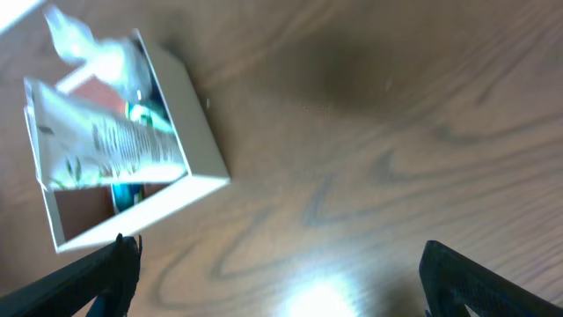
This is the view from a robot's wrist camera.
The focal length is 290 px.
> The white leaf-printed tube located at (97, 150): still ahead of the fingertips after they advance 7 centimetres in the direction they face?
Yes
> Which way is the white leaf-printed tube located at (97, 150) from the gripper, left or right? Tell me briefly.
Left, as far as I can tell.
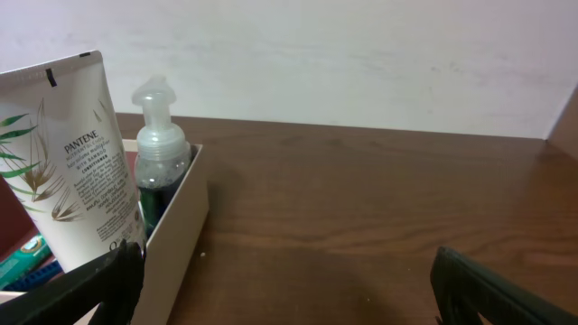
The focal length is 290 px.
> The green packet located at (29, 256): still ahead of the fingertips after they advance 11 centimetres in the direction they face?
Yes
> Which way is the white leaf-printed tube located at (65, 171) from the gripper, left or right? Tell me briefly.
Left, as far as I can tell.
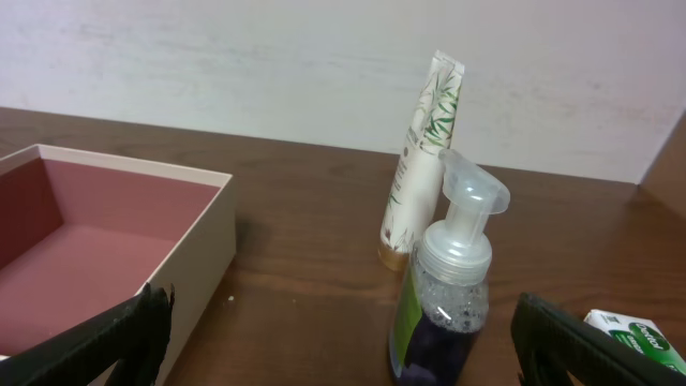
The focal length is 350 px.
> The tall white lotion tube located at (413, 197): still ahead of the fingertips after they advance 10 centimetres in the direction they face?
Yes
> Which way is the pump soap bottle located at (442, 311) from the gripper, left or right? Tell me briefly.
Right, as far as I can tell.
